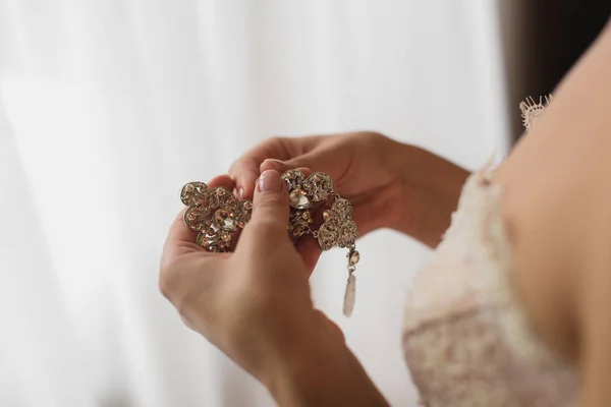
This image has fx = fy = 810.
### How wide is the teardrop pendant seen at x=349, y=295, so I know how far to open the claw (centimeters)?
0.6 centimeters or so.

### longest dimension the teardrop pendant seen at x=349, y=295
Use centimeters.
Roughly 2.2 centimeters at its longest.

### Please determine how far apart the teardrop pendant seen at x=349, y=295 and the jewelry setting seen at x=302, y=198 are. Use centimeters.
My estimate is 6.9 centimeters.

